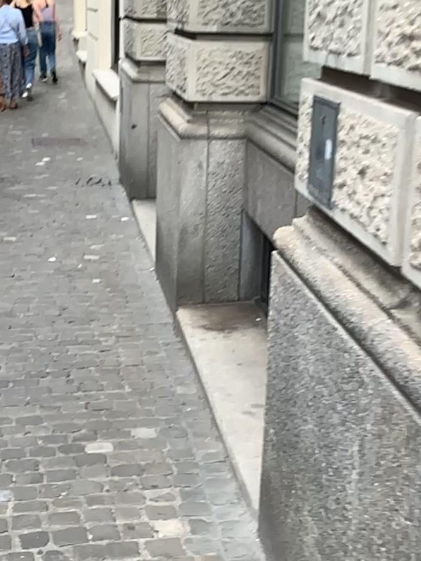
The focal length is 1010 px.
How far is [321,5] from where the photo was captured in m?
2.32

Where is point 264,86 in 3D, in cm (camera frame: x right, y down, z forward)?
(26, -93, 485)

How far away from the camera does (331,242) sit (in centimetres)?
233

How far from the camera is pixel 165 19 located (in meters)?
4.87

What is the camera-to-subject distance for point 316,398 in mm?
2223

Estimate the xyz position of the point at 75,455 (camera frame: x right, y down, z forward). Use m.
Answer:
(-0.45, 0.59, 3.35)

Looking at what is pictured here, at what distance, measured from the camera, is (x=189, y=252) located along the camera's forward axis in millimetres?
4913

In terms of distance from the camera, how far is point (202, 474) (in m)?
3.24

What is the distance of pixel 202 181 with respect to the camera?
15.8 feet

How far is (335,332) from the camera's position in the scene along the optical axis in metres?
2.09

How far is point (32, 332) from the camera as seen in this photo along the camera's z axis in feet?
15.0
